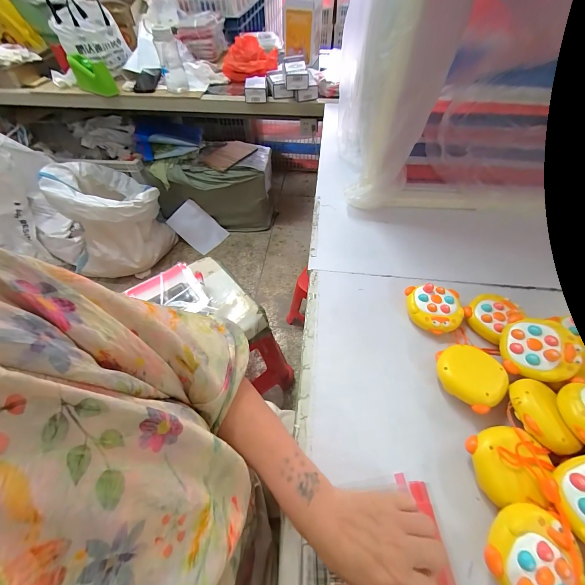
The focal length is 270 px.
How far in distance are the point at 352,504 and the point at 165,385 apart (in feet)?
0.760

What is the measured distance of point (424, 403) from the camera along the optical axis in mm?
378

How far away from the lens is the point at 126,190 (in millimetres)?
1390

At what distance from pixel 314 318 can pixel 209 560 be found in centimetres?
31.3

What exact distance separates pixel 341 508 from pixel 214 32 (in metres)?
1.802

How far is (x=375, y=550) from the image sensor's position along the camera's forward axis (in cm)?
26.1

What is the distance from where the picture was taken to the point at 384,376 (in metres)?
0.403

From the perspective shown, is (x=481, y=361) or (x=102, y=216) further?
(x=102, y=216)

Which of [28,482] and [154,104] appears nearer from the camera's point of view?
[28,482]

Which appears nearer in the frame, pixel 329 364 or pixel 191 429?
pixel 191 429

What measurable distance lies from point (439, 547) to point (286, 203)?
1693 millimetres

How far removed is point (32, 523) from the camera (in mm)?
146

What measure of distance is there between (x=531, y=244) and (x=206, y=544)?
707mm

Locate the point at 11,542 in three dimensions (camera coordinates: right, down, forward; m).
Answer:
(-0.141, 0.126, 0.140)

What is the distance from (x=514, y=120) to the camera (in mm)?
760

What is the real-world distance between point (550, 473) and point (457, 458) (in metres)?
0.089

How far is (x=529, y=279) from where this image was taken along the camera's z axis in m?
0.515

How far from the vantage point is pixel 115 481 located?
182 millimetres

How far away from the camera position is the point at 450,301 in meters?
0.443

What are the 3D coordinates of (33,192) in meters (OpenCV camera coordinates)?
(-1.166, -0.452, 1.215)

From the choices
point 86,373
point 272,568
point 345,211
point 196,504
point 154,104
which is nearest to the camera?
point 86,373

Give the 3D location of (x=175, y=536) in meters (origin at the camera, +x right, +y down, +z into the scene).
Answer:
(-0.085, 0.178, 0.202)

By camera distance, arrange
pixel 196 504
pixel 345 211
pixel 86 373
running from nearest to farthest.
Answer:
pixel 86 373 → pixel 196 504 → pixel 345 211
